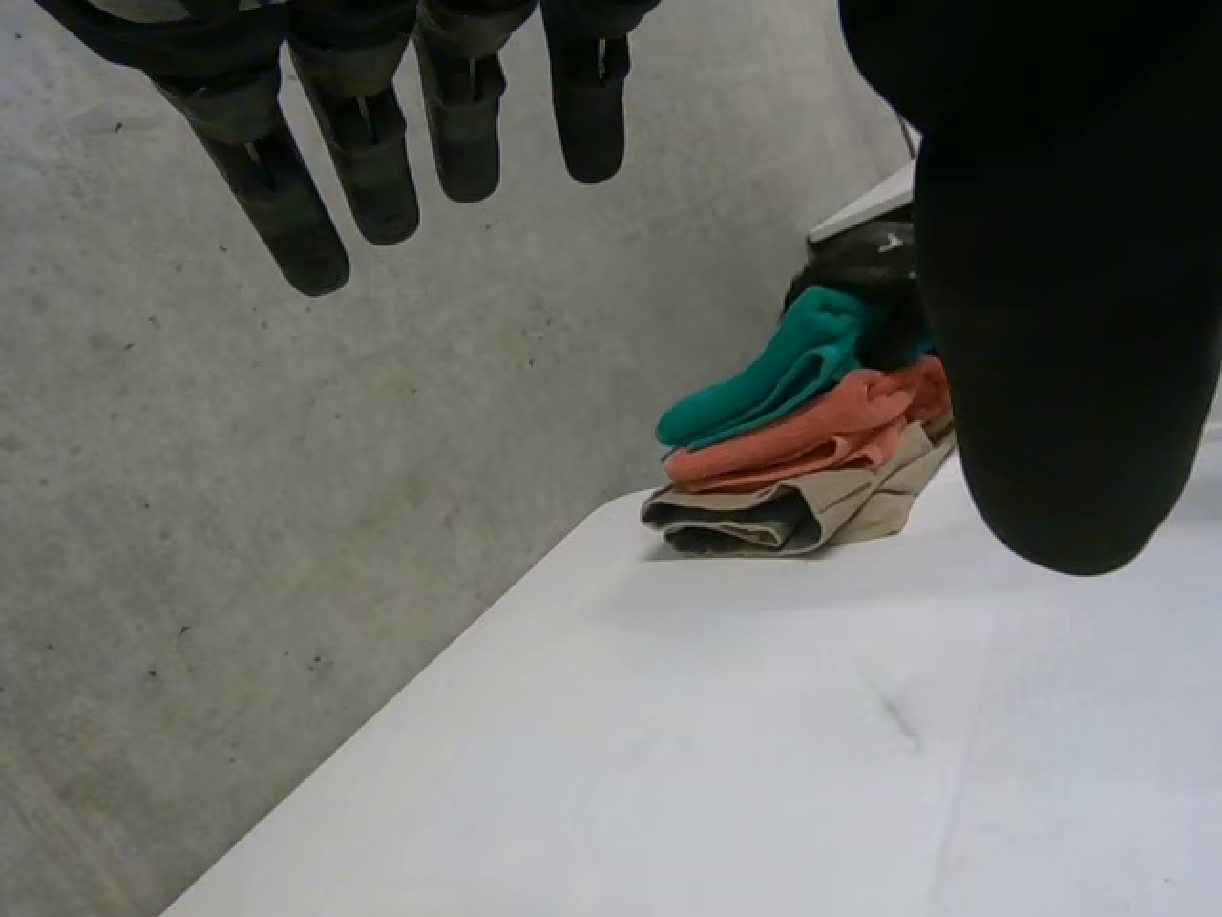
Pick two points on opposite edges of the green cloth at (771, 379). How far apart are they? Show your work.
Actual span ≈ 18.1 cm
Endpoints: (694, 448), (861, 302)
Apparent span = √((861 − 694)² + (448 − 302)²) = 222 px
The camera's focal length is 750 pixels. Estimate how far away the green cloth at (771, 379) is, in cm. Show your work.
Depth = focal length × actual span / apparent span = 750 × 18.1 / 222 = 61.1 cm
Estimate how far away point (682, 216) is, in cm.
131.8
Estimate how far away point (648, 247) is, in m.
1.216
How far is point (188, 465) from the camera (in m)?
0.631
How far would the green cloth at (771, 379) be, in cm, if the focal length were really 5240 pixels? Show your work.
Depth = focal length × actual span / apparent span = 5240 × 18.1 / 222 = 427.2 cm
